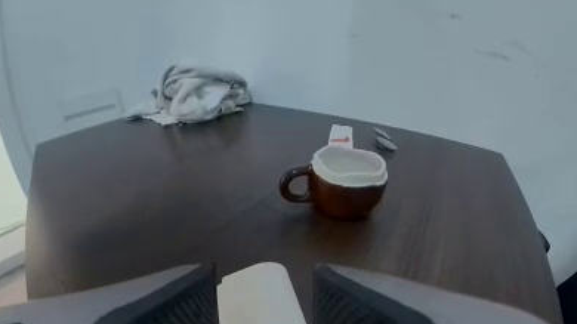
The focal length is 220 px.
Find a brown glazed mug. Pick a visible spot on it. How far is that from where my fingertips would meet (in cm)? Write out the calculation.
Where the fingertips would meet: at (245, 258), depth ≈ 10.7 cm
Brown glazed mug: at (343, 178), depth ≈ 25.6 cm
Forward = object depth - fingertip depth = 25.6 - 10.7 = 14.9 cm
Right of the fingertips ≈ 10.7 cm
Down from the fingertips ≈ -2.3 cm
Total distance = √(forward² + right² + down²) = √(14.9² + 10.7² + (-2.3)²) = 18.5 cm
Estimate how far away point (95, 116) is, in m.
1.304
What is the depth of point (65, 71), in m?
1.114
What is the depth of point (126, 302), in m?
0.063
